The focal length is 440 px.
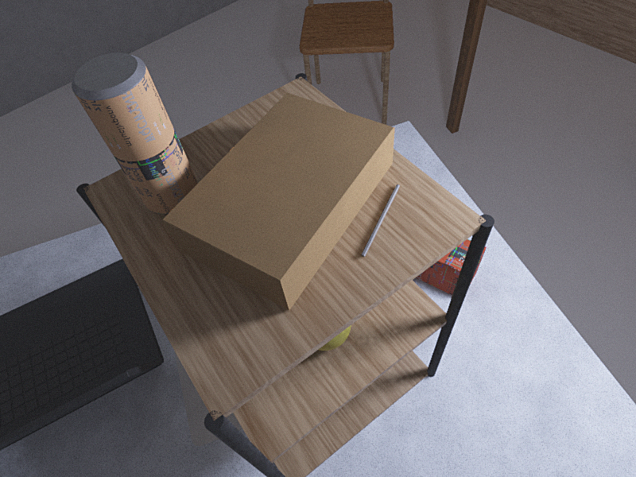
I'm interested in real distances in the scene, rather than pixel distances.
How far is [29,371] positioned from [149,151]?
0.595 m

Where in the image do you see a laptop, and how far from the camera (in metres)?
(72,350), 0.752 metres

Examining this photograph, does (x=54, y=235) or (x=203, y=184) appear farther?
(x=54, y=235)

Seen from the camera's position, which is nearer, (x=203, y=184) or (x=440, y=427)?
(x=203, y=184)

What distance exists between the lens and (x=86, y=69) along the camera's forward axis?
31.8 cm

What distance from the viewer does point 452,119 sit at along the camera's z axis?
2.243 m

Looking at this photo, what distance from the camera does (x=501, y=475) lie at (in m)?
0.604

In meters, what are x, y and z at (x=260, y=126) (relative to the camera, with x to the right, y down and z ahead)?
(-0.052, -0.102, 0.402)

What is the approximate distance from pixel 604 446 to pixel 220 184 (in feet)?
2.068

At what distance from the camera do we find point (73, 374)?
0.726m

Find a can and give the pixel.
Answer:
[135, 128]

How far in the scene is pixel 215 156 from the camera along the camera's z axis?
0.450 meters

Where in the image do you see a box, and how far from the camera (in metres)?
(283, 196), 0.351 metres

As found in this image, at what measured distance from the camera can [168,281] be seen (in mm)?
368

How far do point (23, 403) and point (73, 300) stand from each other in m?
0.183

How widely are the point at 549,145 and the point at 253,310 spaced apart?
2264 mm

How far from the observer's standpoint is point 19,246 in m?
2.115

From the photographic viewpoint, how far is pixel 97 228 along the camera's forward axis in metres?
0.921

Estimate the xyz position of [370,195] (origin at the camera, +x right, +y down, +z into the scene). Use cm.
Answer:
(4.7, -3.9, 40.2)

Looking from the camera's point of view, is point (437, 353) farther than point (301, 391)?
Yes
